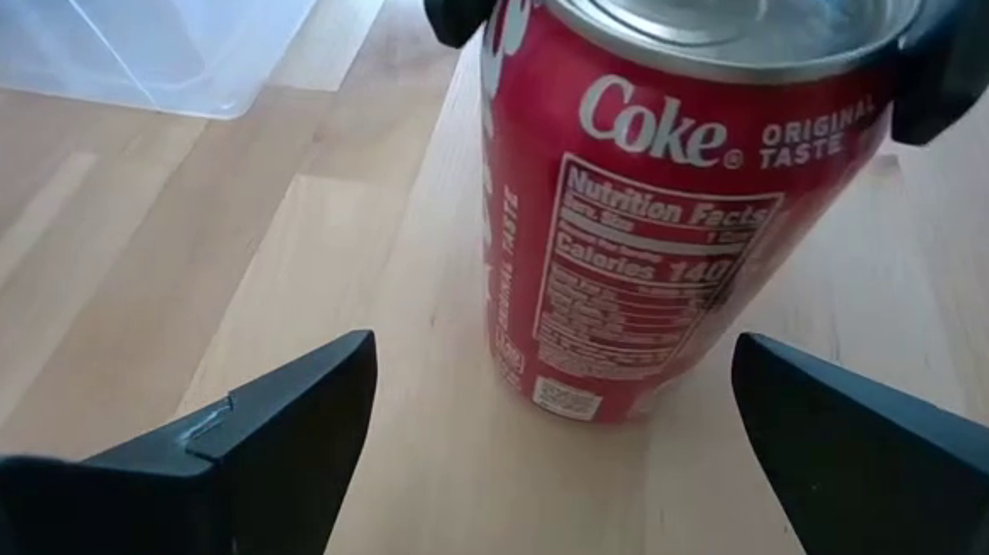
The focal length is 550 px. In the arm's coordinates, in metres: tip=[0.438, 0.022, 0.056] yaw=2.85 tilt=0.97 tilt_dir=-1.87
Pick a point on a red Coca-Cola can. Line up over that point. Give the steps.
Red Coca-Cola can: pixel (691, 70)
Spot straight below the gripper: (522, 450)
Error right in the picture: about 0.016 m
Error up in the picture: about 0.011 m
Picture right, in the arm's axes = (cos(yaw), sin(yaw)) = (cos(2.85), sin(2.85)) = (-0.958, 0.287)
Picture up, in the arm's axes = (-sin(yaw), cos(yaw)) = (-0.287, -0.958)
Move = error right * picture right + error up * picture up = 0.016 * (-0.958, 0.287) + 0.011 * (-0.287, -0.958) = (-0.018, -0.006) m
Target = tip + move = (0.438, 0.022) + (-0.018, -0.006) = (0.420, 0.016) m
Length of the move = sqrt((-0.018)^2 + (-0.006)^2) = 0.019 m
Lined up before the move (within 0.02 m)? 0.019 < 0.02, so yes
